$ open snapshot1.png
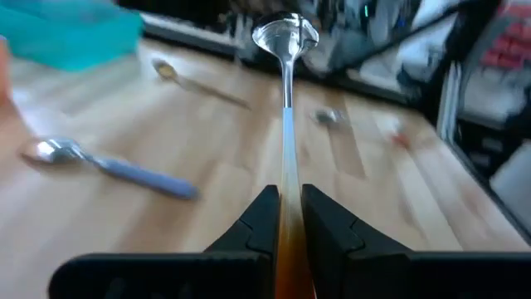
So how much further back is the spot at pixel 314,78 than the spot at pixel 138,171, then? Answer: 33.0 cm
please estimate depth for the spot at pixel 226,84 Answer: 47.8 cm
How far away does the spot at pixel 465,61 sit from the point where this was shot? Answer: 51.5 cm
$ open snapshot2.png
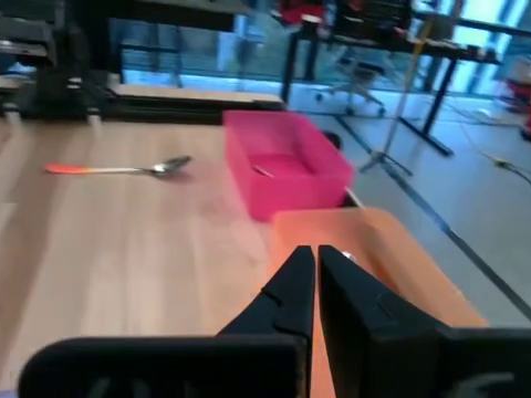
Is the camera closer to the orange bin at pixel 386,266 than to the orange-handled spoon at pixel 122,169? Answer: yes
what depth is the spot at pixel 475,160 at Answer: 292.0 cm
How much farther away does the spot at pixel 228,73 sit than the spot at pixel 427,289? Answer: 323.9 cm
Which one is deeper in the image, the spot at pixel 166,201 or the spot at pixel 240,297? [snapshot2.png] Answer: the spot at pixel 166,201
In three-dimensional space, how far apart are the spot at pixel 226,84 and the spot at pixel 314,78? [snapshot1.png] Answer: 20.3 cm
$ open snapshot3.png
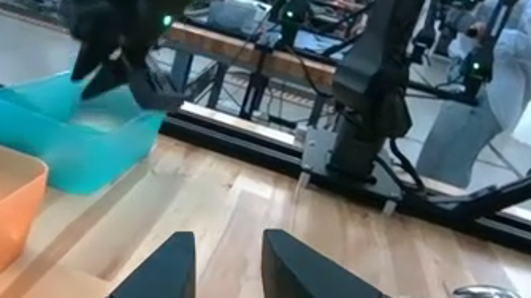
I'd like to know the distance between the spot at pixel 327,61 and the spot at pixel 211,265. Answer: 131.5 cm
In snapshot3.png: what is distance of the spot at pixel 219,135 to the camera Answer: 68.1 cm
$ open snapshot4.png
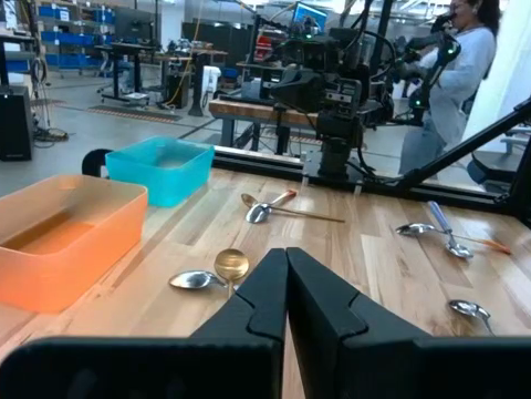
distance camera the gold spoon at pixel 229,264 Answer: 41.9 cm
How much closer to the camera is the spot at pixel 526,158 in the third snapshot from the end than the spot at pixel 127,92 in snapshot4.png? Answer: 212.9 cm
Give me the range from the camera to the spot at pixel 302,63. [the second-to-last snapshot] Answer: 164.8 cm
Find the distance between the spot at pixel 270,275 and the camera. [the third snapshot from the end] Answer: 35.8 cm
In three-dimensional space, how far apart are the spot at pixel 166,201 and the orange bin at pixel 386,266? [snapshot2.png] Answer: 25.9 cm
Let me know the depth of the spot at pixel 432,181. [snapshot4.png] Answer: 77.5 cm
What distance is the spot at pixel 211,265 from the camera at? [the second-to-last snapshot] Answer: 42.2 cm
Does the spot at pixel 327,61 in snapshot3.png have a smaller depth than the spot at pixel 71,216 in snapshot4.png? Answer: no
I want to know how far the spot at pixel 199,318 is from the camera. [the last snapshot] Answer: 34.0 cm
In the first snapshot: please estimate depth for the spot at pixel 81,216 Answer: 20.7 cm
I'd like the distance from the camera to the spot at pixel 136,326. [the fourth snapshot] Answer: 31.9 cm
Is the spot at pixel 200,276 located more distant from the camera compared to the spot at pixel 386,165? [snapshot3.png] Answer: no
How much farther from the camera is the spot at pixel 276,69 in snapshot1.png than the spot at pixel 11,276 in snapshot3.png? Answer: 25.5 cm
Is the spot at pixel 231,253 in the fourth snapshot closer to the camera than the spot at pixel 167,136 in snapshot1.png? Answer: no
